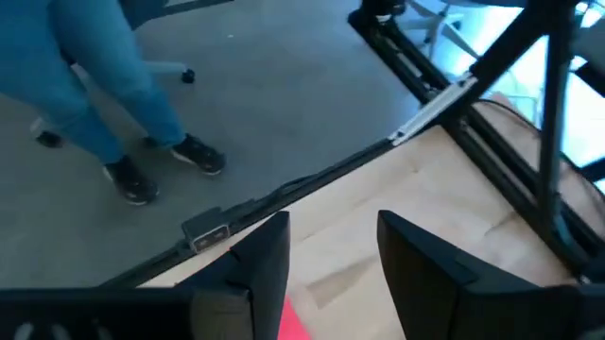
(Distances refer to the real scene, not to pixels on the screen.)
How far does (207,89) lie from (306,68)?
1.791 feet

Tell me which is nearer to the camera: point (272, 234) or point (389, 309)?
point (272, 234)

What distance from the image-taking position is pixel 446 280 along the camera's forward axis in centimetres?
6.3

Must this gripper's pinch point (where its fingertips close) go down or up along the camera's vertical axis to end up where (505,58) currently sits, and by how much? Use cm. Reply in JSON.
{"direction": "up", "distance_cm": 17.4}

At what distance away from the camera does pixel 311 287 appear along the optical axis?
382mm

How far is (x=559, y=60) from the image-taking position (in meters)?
0.367

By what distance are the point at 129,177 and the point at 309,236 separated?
1.037 m

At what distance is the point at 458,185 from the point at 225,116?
1.185 m

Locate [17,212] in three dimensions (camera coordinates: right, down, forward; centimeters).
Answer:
(-107.7, 15.1, 112.4)

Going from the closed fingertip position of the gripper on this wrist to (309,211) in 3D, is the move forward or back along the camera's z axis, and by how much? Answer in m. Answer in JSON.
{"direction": "forward", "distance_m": 0.319}

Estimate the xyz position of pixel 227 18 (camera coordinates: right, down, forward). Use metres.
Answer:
(-0.467, -0.884, 1.763)

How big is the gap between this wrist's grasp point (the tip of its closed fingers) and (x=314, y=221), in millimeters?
318

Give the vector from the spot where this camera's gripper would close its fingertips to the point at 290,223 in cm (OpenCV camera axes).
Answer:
(-3.4, 5.2, 30.6)

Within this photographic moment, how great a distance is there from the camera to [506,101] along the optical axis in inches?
23.98

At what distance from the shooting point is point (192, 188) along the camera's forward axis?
4.196ft

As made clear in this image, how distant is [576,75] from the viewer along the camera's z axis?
686mm

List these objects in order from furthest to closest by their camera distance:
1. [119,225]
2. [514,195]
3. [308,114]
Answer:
[308,114]
[119,225]
[514,195]

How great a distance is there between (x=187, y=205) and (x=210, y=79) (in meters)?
0.667

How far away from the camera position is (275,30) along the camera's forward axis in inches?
70.41

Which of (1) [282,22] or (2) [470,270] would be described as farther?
(1) [282,22]

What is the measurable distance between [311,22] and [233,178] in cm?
115.0

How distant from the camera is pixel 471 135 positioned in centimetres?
53.7

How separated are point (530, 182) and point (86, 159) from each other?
1.490 metres

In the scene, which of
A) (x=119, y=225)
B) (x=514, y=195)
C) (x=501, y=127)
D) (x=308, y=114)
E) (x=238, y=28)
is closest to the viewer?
(x=514, y=195)

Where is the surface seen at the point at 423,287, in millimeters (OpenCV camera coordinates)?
(28, 28, 73)

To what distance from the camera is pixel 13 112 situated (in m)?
1.282
